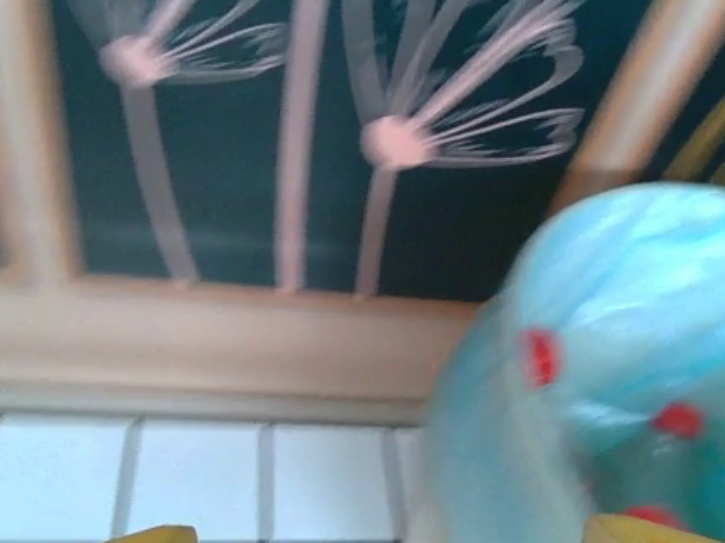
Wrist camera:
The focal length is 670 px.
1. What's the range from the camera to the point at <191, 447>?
19.8 in.
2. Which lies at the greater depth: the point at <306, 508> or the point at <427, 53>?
The point at <306, 508>.
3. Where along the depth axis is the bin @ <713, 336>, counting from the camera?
14.0 in.
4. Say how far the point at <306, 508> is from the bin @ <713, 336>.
11.8 in.
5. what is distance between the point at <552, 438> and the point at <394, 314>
11.8 in.
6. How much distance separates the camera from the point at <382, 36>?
13.9 in.
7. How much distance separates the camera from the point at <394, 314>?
20.1 in.
